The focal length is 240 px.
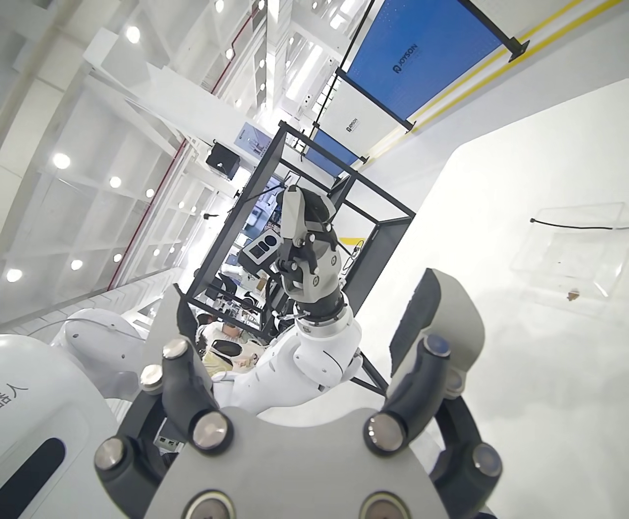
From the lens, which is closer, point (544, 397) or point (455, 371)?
point (455, 371)

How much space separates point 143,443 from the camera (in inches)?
2.45

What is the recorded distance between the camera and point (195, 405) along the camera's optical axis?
64 mm

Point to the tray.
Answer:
(590, 290)

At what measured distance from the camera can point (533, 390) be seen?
0.237 m

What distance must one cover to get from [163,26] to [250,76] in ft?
6.926

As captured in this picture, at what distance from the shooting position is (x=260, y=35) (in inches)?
140.27

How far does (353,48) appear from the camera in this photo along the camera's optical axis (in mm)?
2455

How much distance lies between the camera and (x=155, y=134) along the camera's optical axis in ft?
10.884

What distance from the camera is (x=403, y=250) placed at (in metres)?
0.596

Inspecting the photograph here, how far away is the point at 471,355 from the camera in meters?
0.073

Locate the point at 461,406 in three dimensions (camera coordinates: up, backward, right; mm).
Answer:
(-47, -71, 49)

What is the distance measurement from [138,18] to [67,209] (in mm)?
2273

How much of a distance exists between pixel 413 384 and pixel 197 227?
17.635ft

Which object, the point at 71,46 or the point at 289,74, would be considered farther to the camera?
the point at 289,74

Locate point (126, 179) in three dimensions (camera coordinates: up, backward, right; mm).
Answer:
(1132, -3404, -2628)

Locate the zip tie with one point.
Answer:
(575,227)

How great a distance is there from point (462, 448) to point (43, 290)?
459.4cm

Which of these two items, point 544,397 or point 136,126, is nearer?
point 544,397
